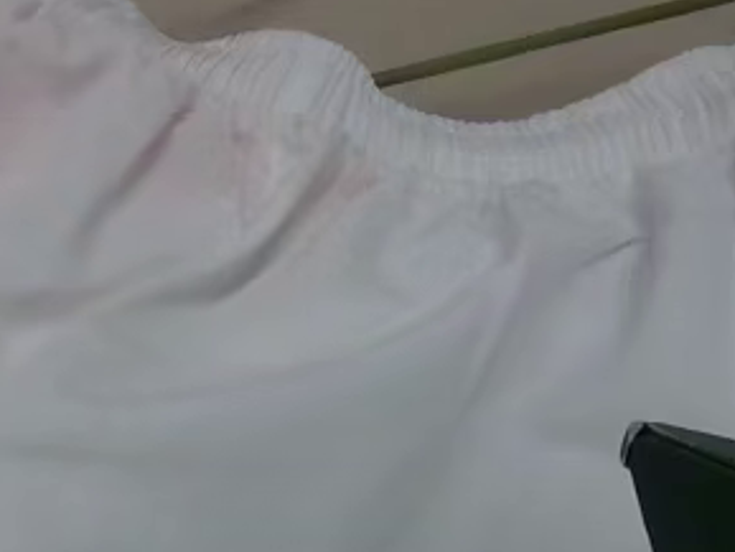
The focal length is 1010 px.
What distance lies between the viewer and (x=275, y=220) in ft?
0.770

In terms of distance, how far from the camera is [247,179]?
24.3 centimetres

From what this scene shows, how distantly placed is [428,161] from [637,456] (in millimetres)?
155

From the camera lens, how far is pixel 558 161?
0.847 feet

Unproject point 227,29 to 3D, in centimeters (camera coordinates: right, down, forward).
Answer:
(-4.4, -7.6, 31.8)

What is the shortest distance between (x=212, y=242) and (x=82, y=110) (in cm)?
6.0

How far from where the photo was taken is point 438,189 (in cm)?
24.8

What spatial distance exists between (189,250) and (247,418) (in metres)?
0.046

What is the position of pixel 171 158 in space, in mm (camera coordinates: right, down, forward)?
(-48, -28, 246)

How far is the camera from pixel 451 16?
0.329 meters

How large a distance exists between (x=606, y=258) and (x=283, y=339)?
7.9cm

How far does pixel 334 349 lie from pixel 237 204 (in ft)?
0.150

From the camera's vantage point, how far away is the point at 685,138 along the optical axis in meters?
0.254

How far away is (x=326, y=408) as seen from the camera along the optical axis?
20.5cm

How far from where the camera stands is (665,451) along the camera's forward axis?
10.2 cm

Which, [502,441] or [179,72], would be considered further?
[179,72]

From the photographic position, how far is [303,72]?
0.269m

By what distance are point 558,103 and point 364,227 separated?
95 millimetres

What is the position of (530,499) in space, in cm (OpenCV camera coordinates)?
(3.2, 4.5, 20.2)
